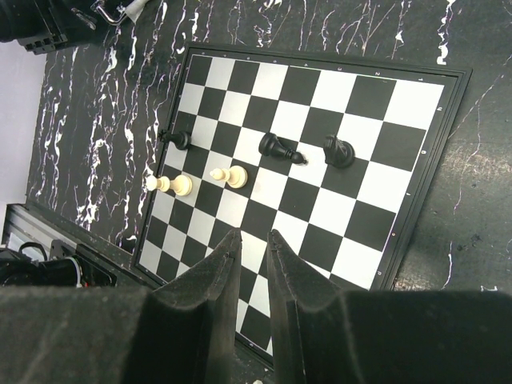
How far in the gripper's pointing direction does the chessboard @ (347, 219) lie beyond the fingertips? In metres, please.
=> I'd say 0.084m.
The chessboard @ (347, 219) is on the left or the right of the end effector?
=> For the chessboard @ (347, 219), it's right.
